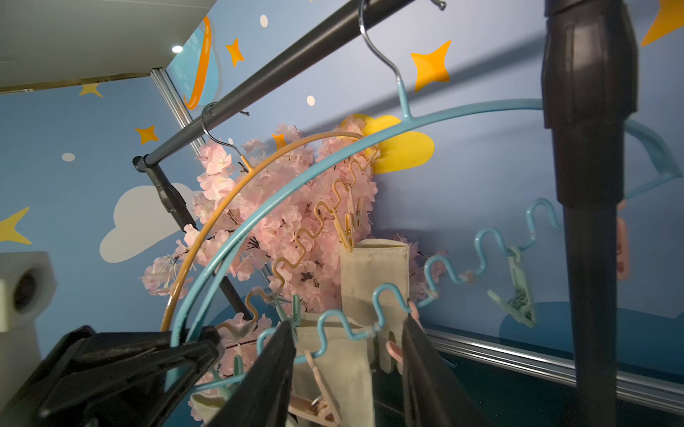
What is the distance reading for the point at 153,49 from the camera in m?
0.616

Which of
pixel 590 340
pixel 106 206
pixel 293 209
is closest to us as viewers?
pixel 590 340

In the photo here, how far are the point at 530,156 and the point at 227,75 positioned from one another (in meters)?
0.678

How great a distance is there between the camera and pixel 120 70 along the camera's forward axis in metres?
0.651

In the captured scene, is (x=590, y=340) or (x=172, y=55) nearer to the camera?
(x=590, y=340)

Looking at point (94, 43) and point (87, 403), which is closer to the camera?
point (87, 403)

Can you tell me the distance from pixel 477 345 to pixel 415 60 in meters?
0.575

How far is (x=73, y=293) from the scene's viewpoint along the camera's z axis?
59.2 centimetres

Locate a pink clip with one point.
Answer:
(315,404)

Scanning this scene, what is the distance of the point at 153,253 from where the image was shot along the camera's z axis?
717 mm

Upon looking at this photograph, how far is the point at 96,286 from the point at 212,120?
2.256ft

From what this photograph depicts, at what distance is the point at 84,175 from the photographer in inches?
24.40

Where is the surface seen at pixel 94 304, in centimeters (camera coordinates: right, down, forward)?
(-64.3, 25.2, 61.8)

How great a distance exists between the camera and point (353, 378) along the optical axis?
0.324 m

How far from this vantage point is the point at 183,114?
77.6cm

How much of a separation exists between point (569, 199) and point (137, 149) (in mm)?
942

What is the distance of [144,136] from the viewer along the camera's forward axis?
0.720 meters

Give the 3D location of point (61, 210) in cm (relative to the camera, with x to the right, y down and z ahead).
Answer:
(-69.1, 2.4, 58.6)
